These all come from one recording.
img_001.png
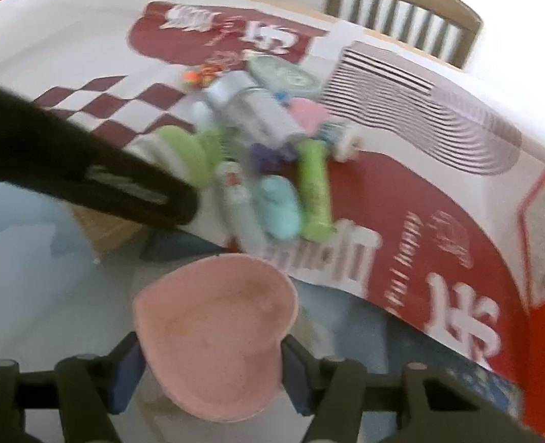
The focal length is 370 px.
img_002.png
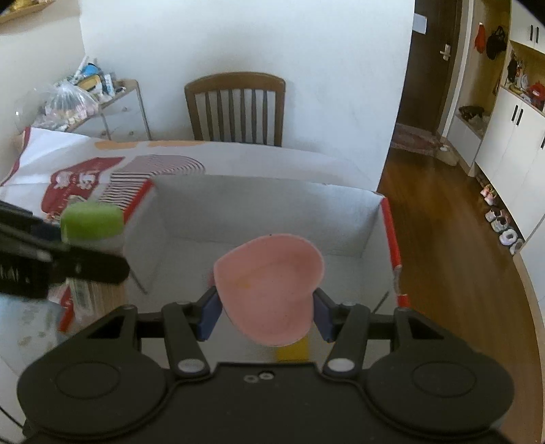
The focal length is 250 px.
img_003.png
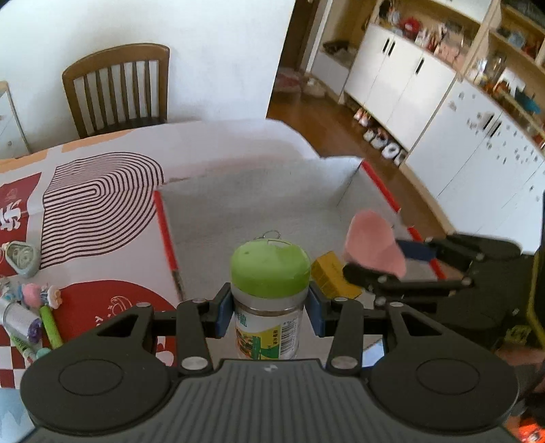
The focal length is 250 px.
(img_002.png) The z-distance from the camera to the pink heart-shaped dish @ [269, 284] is 5.4 inches.
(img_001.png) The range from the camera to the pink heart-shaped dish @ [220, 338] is 5.1 inches.
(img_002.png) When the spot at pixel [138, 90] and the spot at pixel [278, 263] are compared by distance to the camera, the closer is the spot at pixel [278, 263].
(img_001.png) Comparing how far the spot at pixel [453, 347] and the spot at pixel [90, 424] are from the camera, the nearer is the spot at pixel [90, 424].
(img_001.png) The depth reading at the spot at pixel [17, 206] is 8.0 inches.
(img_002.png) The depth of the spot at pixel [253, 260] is 5.7 inches.
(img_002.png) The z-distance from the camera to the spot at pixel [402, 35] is 26.8 inches.
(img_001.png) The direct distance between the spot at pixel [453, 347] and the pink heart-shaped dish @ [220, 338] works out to 5.4 inches.
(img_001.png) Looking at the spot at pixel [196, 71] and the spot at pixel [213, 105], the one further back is the spot at pixel [196, 71].
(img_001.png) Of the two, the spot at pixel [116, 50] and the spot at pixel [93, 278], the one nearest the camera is the spot at pixel [93, 278].
